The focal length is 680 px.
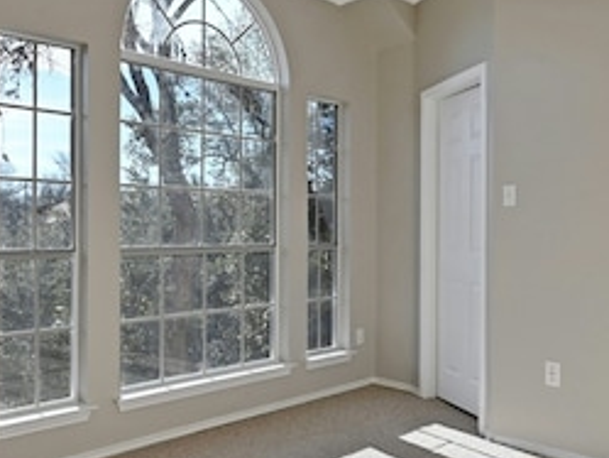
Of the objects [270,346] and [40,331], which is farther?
[270,346]

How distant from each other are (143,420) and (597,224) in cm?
246

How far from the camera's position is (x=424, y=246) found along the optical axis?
4449 millimetres

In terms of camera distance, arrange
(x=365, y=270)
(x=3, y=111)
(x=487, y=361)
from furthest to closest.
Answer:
(x=365, y=270)
(x=487, y=361)
(x=3, y=111)

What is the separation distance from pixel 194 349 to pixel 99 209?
100 centimetres

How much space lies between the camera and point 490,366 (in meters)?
3.61

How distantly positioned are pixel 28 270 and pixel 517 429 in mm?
2550

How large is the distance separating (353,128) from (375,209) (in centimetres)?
59

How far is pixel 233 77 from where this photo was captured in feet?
12.9

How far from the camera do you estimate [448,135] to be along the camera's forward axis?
4.39 meters

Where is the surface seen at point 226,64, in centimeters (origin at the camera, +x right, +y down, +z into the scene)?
(-46, -96, 394)

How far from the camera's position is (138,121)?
353cm

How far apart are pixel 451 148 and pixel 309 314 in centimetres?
143

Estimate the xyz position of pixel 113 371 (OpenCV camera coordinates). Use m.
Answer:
(-0.95, 0.71, 3.37)

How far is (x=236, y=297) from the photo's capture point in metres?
4.03

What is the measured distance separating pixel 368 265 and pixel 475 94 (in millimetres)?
1385

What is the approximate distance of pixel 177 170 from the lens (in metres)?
3.72

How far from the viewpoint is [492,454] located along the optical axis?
3380 millimetres

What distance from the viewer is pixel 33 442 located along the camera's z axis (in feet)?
10.2

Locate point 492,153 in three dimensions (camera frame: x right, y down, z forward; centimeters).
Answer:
(100, -40, 360)

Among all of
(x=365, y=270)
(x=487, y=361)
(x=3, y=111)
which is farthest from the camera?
(x=365, y=270)

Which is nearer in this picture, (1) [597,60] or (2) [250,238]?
(1) [597,60]

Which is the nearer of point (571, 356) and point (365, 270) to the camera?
point (571, 356)
